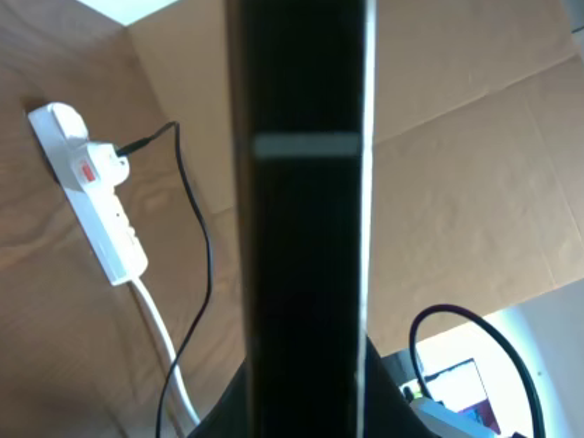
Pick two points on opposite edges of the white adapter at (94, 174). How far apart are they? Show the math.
Actual size ≈ 20.3 cm
Opposite edges: (58, 103), (143, 269)
Apparent size = √((143 − 58)² + (269 − 103)²) = 186 px
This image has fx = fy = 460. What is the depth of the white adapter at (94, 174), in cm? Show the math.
Distance = focal length × actual size / apparent size = 460 × 20.3 / 186 = 50.2 cm
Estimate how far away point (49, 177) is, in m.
0.465
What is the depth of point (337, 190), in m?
0.049
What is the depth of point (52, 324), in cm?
38.7
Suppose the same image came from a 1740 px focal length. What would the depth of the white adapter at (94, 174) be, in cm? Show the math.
Distance = focal length × actual size / apparent size = 1740 × 20.3 / 186 = 189.9 cm
